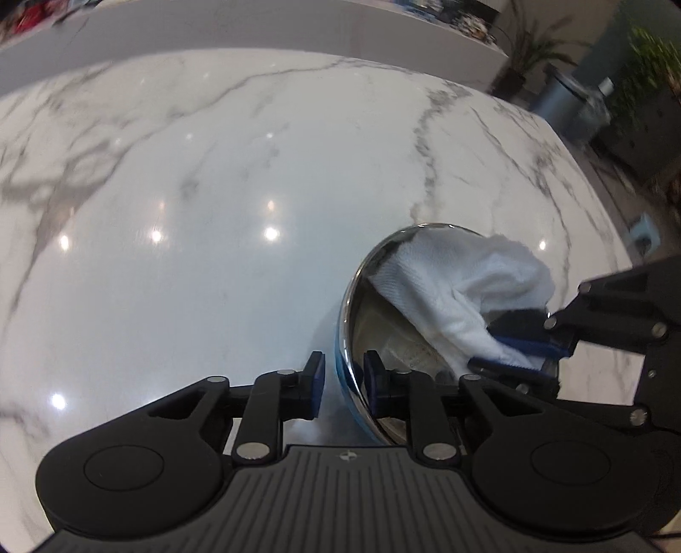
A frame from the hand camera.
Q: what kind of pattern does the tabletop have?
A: It has a marble look, with grey veins running over white.
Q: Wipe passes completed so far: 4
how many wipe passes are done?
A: 4 wipe passes
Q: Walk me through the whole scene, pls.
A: A black two-jaw gripper is at the rim of a round metal-edged bowl or pan sitting on a shiny white table with grey veins. A crumpled white cloth or tissue is in the bowl, and another black gripper reaches in from the right. Some plants and a grey bin-like container are blurred in the background at top right.
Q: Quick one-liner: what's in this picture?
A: Two black robot grippers working at a round metal-rimmed bowl or pan with a crumpled white cloth or tissue in it, on a shiny table.
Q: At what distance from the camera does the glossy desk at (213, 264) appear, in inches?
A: 7.6
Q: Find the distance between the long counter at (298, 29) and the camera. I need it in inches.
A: 37.7
